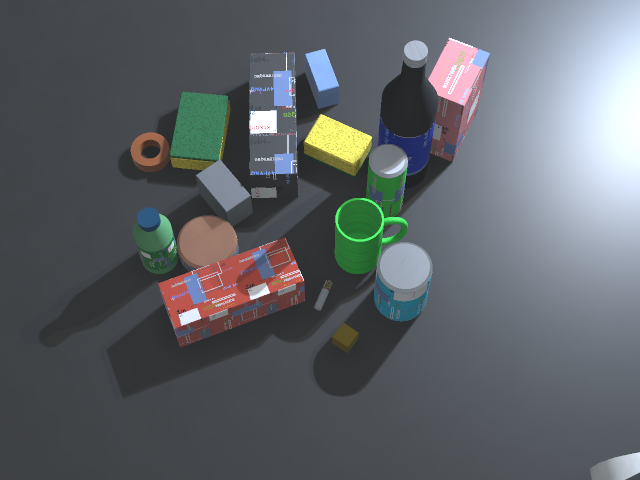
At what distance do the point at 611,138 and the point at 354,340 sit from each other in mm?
508

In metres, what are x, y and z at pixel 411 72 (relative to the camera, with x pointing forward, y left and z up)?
(1.509, -0.116, 0.212)

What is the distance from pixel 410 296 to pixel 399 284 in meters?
0.025

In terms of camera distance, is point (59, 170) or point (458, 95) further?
point (59, 170)

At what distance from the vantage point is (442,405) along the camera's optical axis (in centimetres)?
160.6

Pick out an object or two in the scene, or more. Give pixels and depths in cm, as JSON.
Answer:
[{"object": "box", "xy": [224, 193], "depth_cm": 167.9}, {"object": "block", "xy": [321, 78], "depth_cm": 176.7}]

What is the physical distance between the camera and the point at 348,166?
1729mm

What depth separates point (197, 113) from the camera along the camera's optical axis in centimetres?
175.8

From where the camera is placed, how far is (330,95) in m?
1.778

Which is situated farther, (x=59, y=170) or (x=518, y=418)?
(x=59, y=170)

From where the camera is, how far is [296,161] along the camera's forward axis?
1683 millimetres

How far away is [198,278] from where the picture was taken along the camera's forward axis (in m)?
1.607

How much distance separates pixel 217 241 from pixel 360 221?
0.665 feet

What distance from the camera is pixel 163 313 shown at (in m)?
1.663

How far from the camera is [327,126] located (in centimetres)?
174.5

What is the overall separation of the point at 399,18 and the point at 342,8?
0.300 ft

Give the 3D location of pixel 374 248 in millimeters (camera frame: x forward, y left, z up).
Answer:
(1626, -74, -12)

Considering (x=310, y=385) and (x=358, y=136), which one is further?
(x=358, y=136)
